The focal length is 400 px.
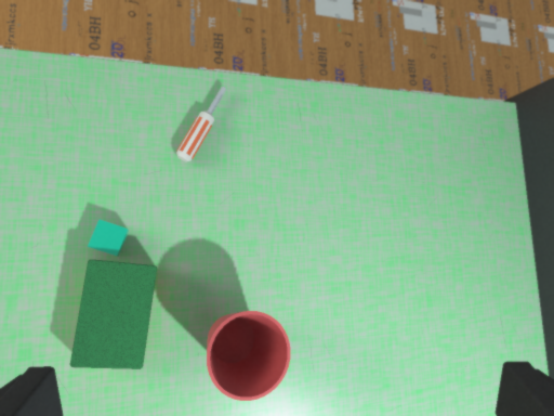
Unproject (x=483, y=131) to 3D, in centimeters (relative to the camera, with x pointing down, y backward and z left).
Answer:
(-10.7, -56.2, -28.9)

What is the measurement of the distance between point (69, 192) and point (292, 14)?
47.69 inches

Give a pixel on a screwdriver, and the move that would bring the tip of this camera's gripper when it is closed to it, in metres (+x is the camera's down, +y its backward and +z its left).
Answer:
[198,130], offset (-0.127, -0.324, 0.083)

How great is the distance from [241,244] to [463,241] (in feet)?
0.97

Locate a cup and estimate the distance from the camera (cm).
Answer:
(247, 354), 42.0 cm

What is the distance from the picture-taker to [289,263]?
0.45m

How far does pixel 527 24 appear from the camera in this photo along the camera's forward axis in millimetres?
1719

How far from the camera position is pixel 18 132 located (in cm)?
38.9

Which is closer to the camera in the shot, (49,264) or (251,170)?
(49,264)

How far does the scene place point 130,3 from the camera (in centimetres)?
122.2

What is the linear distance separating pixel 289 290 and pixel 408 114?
0.28m

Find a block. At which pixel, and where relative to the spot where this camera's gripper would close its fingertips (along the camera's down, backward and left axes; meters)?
(108, 237), offset (-0.017, -0.280, 0.160)

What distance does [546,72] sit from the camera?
1714mm

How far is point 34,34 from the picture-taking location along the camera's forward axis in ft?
3.70

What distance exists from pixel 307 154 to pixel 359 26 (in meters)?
1.18

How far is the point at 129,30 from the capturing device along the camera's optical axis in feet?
3.97

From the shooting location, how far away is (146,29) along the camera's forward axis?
1225 millimetres

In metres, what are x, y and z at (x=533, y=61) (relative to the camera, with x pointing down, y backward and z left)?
(-0.621, -1.700, -1.088)

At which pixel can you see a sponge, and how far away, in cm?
(114, 315), 35.9 cm

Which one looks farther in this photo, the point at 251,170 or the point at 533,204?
the point at 533,204

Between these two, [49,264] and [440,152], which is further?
[440,152]
